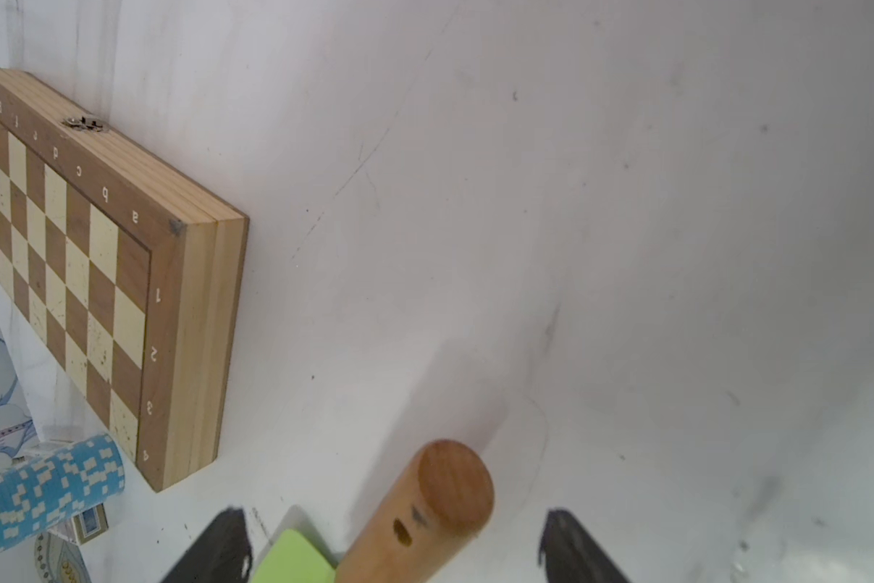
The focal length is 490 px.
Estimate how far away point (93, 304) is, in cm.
22.7
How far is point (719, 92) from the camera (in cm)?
9.6
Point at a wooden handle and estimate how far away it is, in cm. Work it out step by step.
Pixel: (431, 515)
Edge pixels: (376, 510), (445, 562)
Size in the image = √((445 − 376)² + (562 − 510)²) = 86 px
Real size ≈ 2.1 cm
Depth = focal length × real size ÷ size in the image = 490 × 2.1 ÷ 86 = 12.0 cm
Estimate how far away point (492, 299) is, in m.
0.133
